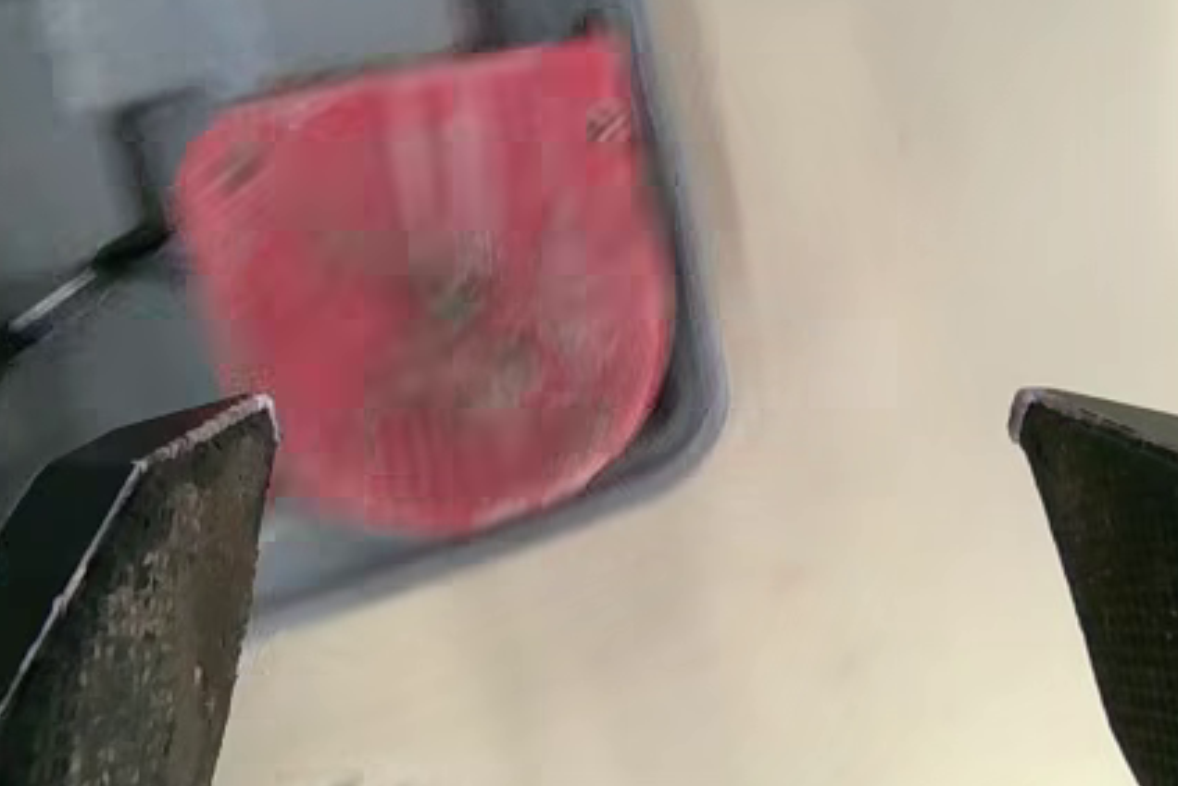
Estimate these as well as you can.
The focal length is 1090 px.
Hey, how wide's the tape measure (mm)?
60 millimetres

